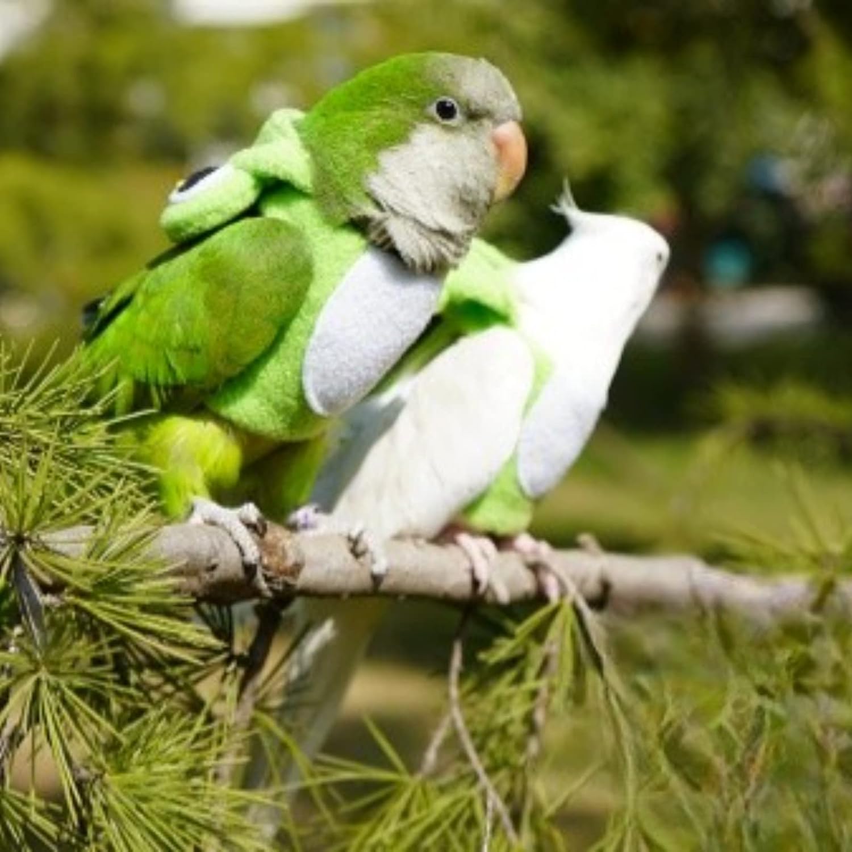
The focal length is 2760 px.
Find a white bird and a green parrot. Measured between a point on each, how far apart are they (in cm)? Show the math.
White bird: pixel (478, 426), depth: about 81.5 cm
Green parrot: pixel (300, 279), depth: about 70.3 cm
Offset in the image plane: about 6.1 cm
Depth offset = 81.5 - 70.3 = 11.2 cm
Total distance = sqrt(offset in the image plane^2 + depth offset^2) = sqrt(6.1^2 + 11.2^2) = 12.8 cm
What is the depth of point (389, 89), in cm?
71.7
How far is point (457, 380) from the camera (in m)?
0.814
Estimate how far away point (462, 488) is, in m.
0.812
